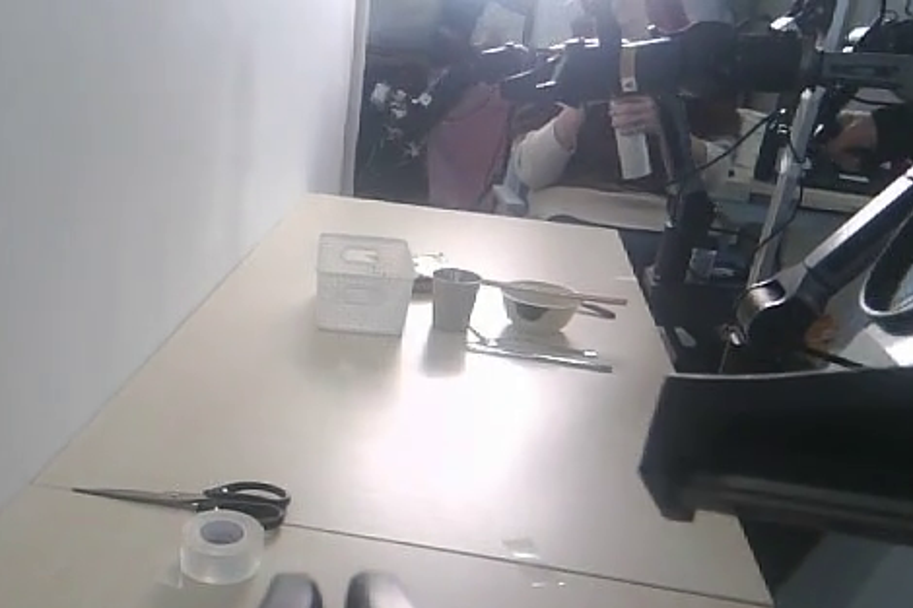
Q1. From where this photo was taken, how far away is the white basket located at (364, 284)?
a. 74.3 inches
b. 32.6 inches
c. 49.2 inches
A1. c

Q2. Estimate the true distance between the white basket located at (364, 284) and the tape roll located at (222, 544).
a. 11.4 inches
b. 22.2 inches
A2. b

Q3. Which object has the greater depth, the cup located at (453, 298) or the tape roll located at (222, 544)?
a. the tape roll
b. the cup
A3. b

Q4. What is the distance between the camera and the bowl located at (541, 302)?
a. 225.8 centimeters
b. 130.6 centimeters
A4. b

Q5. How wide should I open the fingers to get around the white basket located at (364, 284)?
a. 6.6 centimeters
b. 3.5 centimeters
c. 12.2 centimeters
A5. c

